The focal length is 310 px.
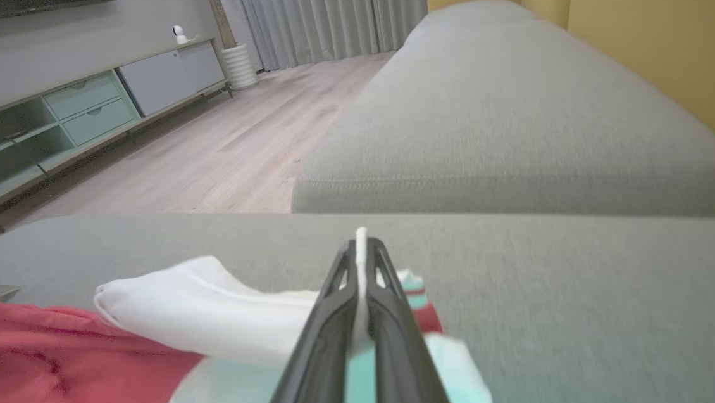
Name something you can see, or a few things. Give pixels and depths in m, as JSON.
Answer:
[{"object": "low cabinet", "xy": [81, 110], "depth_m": 1.712}, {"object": "yellow wall", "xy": [650, 34], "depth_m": 0.545}]

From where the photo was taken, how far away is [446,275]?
0.626 ft

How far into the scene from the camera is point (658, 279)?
16.3 centimetres

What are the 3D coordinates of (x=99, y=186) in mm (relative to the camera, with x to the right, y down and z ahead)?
(-1338, -78, 1602)

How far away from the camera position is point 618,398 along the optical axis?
115 mm

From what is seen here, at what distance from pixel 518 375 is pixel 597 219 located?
0.521 feet

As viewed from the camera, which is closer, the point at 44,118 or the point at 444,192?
the point at 444,192

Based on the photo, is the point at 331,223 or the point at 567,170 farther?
the point at 567,170

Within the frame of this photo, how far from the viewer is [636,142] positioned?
1.114 feet

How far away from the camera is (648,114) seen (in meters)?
0.379

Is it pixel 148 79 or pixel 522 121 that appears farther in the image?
pixel 148 79

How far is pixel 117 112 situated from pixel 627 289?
243.0 centimetres

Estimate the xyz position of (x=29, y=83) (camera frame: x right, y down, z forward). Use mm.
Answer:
(-1841, -663, 1714)

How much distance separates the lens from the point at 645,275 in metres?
0.166

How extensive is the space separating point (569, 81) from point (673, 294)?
44.2 cm

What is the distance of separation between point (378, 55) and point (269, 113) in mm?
1554

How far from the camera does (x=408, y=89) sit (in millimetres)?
616

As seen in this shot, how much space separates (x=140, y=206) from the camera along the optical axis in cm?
129.7
